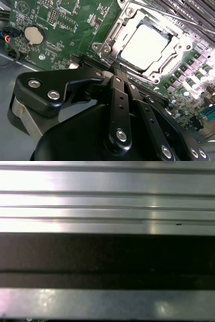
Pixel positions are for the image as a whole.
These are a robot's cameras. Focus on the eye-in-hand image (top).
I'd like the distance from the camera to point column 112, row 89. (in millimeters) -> Approximately 98 millimeters.
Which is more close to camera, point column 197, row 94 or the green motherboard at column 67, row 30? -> The green motherboard at column 67, row 30.
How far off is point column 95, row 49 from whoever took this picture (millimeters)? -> Approximately 159 millimeters.
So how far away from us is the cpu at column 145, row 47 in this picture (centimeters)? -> Approximately 14.9 centimeters.
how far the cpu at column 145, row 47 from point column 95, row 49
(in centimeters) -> Approximately 5.8 centimeters.
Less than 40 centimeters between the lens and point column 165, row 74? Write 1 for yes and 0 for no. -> 1
